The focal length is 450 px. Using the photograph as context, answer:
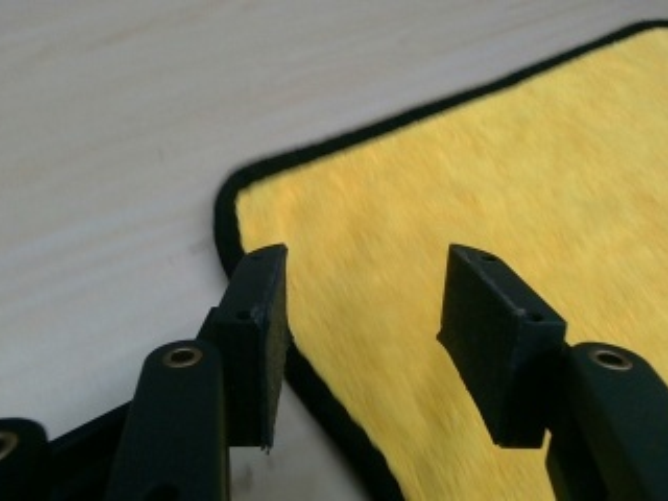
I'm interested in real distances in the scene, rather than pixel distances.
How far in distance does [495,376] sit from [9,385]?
145 mm

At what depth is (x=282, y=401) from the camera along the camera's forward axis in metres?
0.150

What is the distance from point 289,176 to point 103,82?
0.110 m

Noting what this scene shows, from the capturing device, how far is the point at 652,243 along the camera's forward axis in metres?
0.208

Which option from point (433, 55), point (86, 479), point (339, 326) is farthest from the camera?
point (433, 55)

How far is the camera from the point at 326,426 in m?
0.147

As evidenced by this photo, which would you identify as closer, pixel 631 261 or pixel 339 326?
pixel 339 326

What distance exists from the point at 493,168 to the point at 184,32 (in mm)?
186

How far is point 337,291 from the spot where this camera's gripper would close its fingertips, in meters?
0.060

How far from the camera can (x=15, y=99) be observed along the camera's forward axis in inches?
8.22

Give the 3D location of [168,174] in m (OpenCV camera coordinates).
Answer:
(-0.072, -0.033, 0.195)

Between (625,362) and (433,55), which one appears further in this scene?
(433,55)

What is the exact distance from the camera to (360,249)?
0.601 ft

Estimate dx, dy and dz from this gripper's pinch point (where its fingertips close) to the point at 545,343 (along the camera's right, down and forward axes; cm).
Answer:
(2.6, 0.8, -4.0)

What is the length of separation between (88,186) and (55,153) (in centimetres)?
2.6

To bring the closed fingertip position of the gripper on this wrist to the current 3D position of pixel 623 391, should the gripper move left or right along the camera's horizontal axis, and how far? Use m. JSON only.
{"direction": "right", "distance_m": 0.031}

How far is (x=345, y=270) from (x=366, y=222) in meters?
0.025

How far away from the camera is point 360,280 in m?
0.176

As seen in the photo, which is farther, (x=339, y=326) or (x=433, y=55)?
(x=433, y=55)

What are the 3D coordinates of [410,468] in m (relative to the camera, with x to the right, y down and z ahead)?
(0.024, 0.069, 0.143)

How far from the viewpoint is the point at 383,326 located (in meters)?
0.167

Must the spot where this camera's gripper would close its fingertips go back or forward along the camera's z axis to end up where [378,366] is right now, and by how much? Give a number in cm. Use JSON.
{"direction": "forward", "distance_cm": 4.5}

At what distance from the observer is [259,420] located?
78 mm

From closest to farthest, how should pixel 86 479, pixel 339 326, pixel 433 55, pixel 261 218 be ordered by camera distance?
pixel 86 479 → pixel 339 326 → pixel 261 218 → pixel 433 55

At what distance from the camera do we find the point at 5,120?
20.1 cm

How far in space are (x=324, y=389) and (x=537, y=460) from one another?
74 millimetres

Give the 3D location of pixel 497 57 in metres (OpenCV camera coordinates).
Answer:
(0.102, -0.120, 0.282)
